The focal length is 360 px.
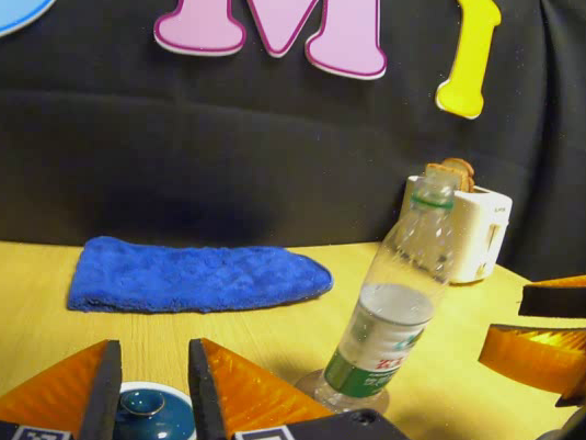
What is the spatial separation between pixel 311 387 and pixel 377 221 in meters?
0.431

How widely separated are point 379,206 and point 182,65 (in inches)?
17.61

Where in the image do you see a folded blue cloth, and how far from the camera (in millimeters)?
(196, 278), 444 millimeters

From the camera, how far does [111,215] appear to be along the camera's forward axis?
441 millimetres

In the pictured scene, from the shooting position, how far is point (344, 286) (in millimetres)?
522

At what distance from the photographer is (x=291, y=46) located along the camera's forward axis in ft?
1.380

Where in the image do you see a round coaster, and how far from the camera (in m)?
(319, 386), 0.273 m

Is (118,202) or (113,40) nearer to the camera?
(113,40)

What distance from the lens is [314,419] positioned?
9.5cm

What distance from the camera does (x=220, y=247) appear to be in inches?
21.53

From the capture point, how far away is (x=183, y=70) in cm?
37.4

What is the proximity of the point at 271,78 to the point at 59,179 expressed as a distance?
1.076ft

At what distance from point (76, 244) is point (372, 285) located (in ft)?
1.432

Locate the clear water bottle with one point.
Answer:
(393, 306)

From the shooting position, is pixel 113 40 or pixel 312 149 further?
pixel 312 149

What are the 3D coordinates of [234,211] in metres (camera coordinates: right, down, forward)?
(-0.087, -0.015, 0.517)

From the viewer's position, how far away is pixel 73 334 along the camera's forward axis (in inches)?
11.48

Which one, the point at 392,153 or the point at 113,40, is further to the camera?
the point at 392,153

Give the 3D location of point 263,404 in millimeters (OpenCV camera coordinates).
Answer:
(-3, 72, 106)

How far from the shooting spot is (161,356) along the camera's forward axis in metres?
0.304
